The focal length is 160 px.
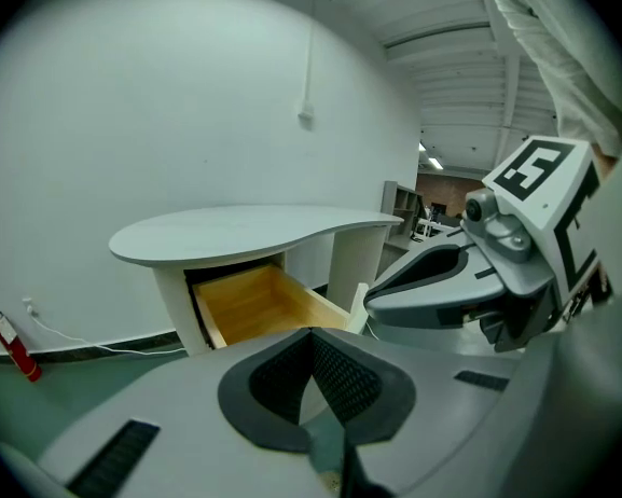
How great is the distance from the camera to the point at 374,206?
57.98 inches

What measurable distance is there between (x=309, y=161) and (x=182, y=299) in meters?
0.95

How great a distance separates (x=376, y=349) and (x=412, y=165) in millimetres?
2391

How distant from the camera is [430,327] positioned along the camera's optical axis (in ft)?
0.30

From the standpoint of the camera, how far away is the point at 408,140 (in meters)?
1.56

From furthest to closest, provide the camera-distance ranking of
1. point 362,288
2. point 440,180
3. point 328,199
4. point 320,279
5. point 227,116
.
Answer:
point 440,180
point 320,279
point 328,199
point 227,116
point 362,288

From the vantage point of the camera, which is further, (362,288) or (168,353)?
(168,353)

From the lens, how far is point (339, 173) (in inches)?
42.83

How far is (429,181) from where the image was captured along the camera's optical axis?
4.71 metres

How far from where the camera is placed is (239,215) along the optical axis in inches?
19.44

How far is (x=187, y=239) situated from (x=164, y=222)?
0.23 metres

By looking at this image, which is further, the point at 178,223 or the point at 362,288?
the point at 178,223

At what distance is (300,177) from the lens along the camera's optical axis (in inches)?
36.36

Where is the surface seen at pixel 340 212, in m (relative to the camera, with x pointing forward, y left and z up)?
(0.742, -0.136, 0.169)

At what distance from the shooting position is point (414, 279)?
0.13 metres

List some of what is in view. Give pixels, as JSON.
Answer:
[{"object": "red fire extinguisher", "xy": [12, 345]}]

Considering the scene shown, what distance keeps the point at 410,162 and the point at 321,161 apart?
145.6cm

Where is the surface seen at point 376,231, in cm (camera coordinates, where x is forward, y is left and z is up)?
(77.5, -32.6, 8.8)
